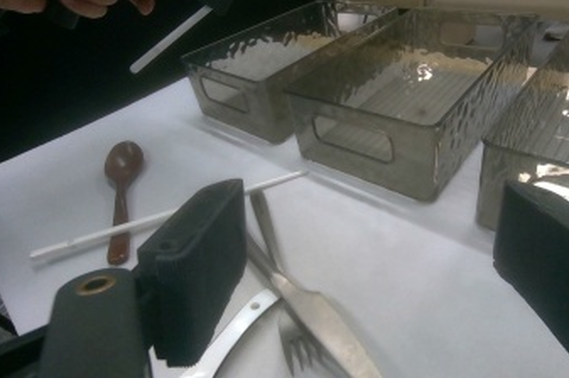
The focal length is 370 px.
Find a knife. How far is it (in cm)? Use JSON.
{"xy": [314, 313], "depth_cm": 22.7}
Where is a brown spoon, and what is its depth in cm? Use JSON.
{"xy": [122, 166], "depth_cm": 38.7}
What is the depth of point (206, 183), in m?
0.37
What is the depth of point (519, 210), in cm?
8.8
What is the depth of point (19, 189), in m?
0.41
